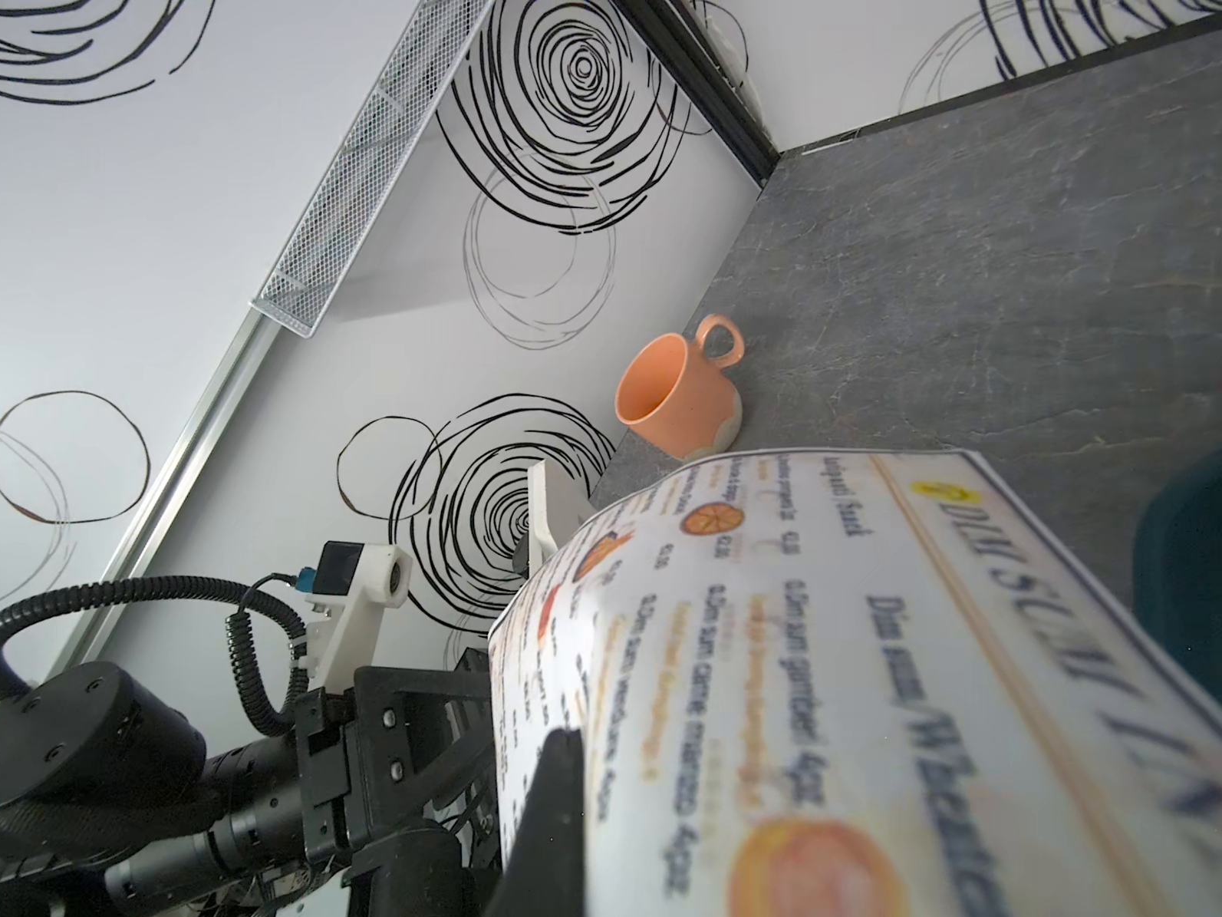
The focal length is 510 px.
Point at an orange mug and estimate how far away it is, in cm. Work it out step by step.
Location: (680, 407)
Opposite edges: (618, 385), (735, 388)
Span in the image = √((735 − 618)² + (388 − 385)²) = 117 px
Real span ≈ 11.0 cm
Distance = focal length × real span ÷ span in the image = 510 × 11.0 ÷ 117 = 47.9 cm
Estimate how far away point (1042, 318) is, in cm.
32.5
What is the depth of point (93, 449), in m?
0.48
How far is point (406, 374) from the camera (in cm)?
58.4
